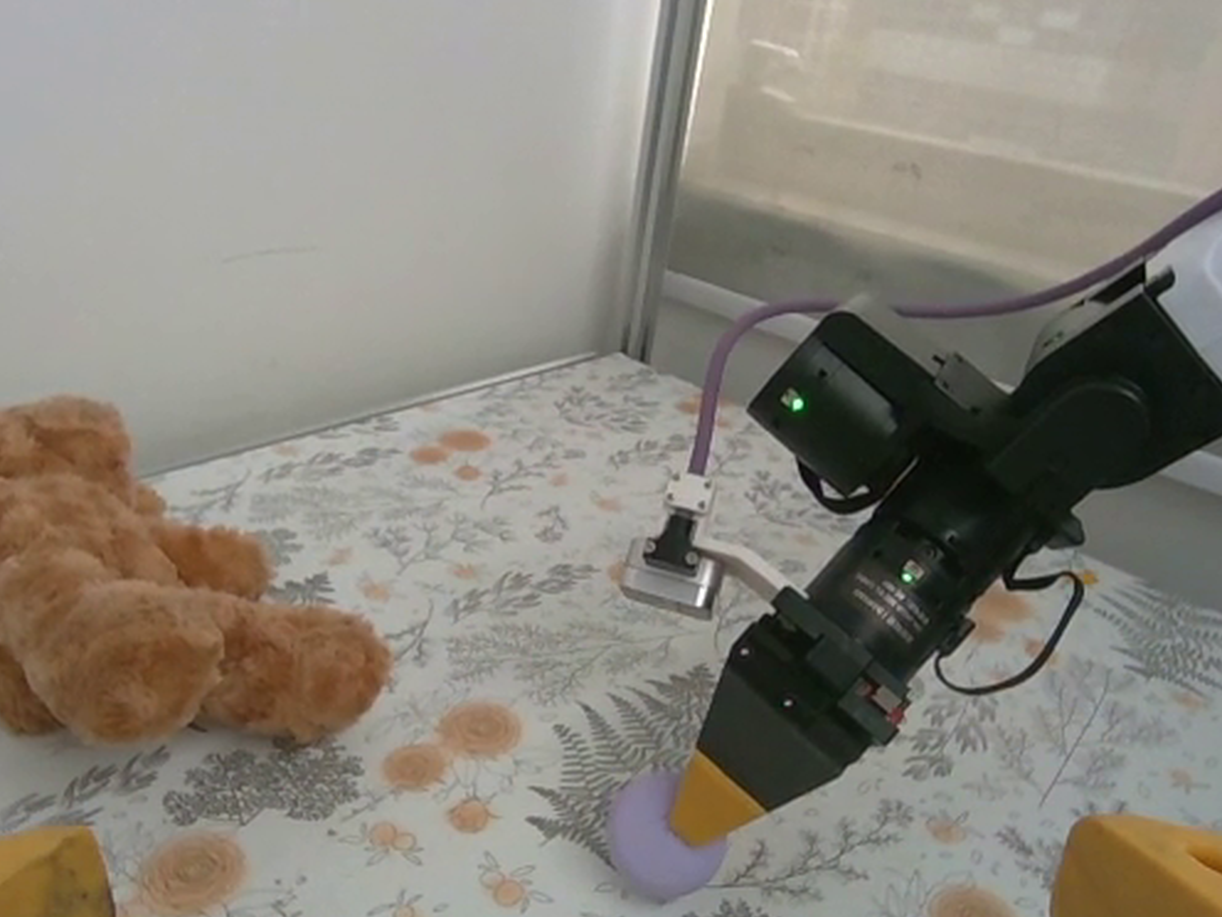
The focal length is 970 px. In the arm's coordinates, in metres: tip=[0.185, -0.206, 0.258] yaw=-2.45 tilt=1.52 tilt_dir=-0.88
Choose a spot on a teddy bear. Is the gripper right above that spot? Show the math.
Teddy bear: pixel (109, 619)
Spot straight below the gripper: below the picture
Gap right in the picture ~ -0.161 m
Gap up in the picture ~ 0.229 m
Picture right, in the arm's axes = (cos(yaw), sin(yaw)) = (cos(-2.45), sin(-2.45)) = (-0.770, -0.638)
Picture up, in the arm's axes = (-sin(yaw), cos(yaw)) = (0.638, -0.770)
Move = gap right * picture right + gap up * picture up = -0.161 * (-0.770, -0.638) + 0.229 * (0.638, -0.770) = (0.270, -0.074) m
New position = tip + move = (0.185, -0.206) + (0.270, -0.074) = (0.455, -0.280) m
Distance to move = sqrt(0.270**2 + (-0.074)**2) = 0.280 m
Lined up (within 0.02 m)? 0.280 >= 0.02, so no
